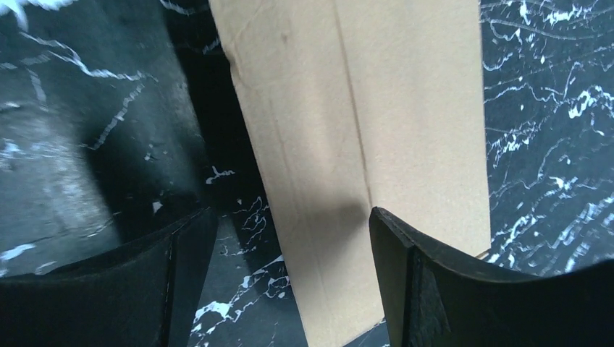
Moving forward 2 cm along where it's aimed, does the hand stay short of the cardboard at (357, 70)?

Yes

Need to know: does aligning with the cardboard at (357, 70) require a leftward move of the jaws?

No

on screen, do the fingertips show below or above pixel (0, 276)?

Above

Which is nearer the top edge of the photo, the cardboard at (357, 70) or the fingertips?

The cardboard at (357, 70)

